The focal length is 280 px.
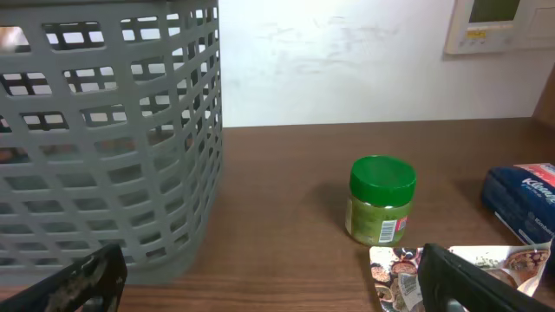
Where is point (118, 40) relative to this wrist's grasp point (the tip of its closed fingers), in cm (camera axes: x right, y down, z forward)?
(-8.5, -9.8, 5.8)

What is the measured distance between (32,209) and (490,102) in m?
0.76

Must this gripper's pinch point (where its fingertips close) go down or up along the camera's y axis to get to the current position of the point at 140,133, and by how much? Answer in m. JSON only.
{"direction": "up", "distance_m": 0.049}

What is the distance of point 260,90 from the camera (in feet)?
1.92

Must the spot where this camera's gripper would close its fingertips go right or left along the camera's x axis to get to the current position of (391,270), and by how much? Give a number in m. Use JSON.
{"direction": "right", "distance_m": 0.112}

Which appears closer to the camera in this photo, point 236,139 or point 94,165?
point 94,165

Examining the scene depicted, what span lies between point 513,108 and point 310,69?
0.45 meters

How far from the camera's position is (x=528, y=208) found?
29.5cm

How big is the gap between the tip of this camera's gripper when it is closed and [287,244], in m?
0.23

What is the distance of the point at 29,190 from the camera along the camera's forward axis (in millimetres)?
197

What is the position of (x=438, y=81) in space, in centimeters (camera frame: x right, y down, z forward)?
(33.5, -15.0, 57.2)

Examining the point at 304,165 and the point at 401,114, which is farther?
the point at 401,114

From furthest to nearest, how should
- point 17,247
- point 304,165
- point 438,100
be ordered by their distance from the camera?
point 438,100, point 304,165, point 17,247

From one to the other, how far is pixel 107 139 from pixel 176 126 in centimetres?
4.9

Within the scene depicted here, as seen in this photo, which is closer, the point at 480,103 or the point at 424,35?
the point at 424,35

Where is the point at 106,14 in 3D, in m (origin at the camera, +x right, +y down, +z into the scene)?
(-0.087, -0.073, 0.145)

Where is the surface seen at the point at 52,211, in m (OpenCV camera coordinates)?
(-0.168, 0.043, 0.210)

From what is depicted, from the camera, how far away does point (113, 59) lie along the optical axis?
155 mm

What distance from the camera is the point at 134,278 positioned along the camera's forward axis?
0.880ft

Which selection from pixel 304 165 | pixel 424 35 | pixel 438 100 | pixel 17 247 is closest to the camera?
pixel 17 247

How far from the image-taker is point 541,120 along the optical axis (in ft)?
1.93

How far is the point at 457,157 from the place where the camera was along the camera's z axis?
18.60 inches

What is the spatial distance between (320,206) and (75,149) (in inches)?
11.06

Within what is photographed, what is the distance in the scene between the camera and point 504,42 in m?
0.52

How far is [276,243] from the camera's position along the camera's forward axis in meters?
0.32

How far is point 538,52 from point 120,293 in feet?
2.48

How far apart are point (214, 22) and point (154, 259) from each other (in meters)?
0.24
